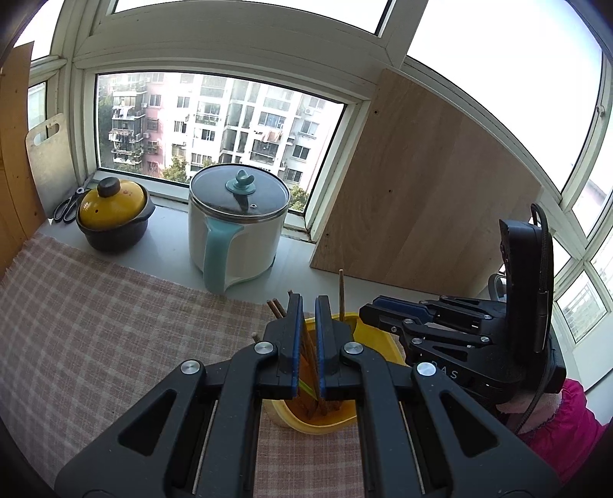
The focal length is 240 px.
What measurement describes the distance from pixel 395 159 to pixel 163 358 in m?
0.491

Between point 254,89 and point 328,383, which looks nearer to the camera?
point 328,383

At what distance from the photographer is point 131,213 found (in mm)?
337

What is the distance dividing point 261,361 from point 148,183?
2.006ft

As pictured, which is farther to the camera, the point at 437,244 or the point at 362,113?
the point at 437,244

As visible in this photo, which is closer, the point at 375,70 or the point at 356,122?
the point at 375,70

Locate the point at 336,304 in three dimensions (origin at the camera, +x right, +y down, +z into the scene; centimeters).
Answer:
(5.6, 12.1, 44.4)

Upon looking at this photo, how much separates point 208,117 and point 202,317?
40.2 centimetres

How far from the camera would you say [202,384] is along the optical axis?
6.0 cm

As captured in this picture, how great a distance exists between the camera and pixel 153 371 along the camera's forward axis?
24.0 centimetres

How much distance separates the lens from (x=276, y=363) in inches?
2.92

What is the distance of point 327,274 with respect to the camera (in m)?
0.500

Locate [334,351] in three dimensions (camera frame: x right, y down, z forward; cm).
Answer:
(1.0, 4.0, 7.9)

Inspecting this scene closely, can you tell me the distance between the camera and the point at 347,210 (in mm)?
431

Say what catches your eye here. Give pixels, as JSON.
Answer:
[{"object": "pink sleeve", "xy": [566, 417]}]

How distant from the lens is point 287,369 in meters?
0.072

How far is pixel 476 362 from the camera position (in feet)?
0.318

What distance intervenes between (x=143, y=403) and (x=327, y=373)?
0.202ft
